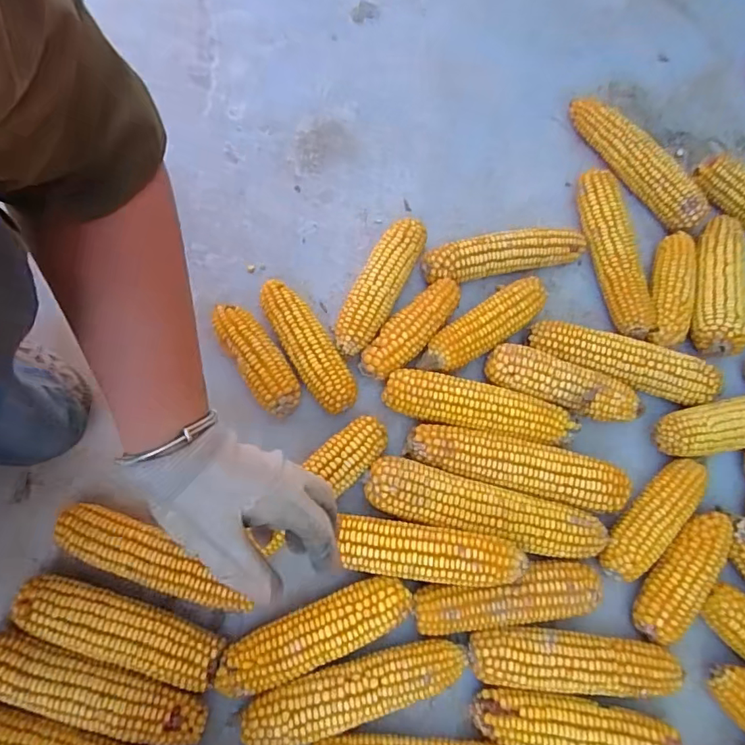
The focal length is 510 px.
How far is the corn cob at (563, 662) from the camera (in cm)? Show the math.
Edges: (468, 651), (684, 675)
Physical size: about 17.8 cm
Apparent size = sqrt((684 - 468)^2 + (675 - 651)^2) = 217 px
Depth = focal length * physical size / apparent size = 510 * 17.8 / 217 = 41.8 cm
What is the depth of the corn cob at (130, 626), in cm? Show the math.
Edges: (16, 594), (216, 664)
Physical size: about 17.0 cm
Apparent size = sqrt((216 - 16)^2 + (664 - 594)^2) = 212 px
Depth = focal length * physical size / apparent size = 510 * 17.0 / 212 = 40.9 cm
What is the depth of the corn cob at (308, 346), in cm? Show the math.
Edges: (268, 279), (346, 409)
Physical size: about 14.6 cm
Apparent size = sqrt((346 - 268)^2 + (409 - 279)^2) = 152 px
Depth = focal length * physical size / apparent size = 510 * 14.6 / 152 = 49.0 cm
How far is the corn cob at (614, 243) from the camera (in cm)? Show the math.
Edges: (588, 169), (640, 339)
Physical size: about 18.8 cm
Apparent size = sqrt((640 - 588)^2 + (339 - 169)^2) = 178 px
Depth = focal length * physical size / apparent size = 510 * 18.8 / 178 = 53.9 cm
